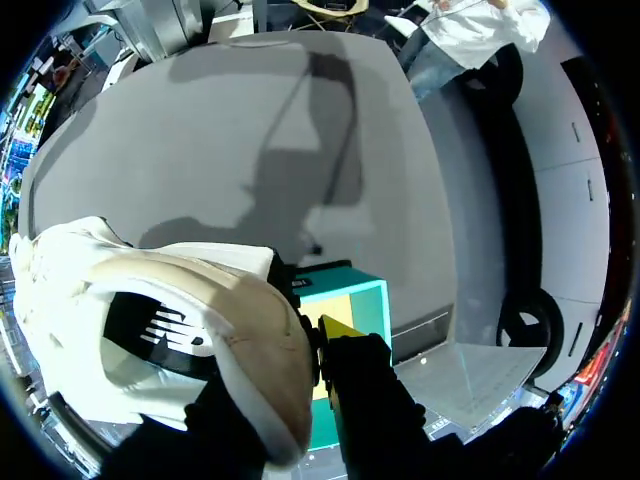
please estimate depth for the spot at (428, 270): 41.4 cm.
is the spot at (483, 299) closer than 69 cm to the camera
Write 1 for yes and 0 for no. 0
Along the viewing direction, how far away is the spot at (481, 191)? 146.3 cm.
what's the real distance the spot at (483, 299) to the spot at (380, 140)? 198.5 cm.
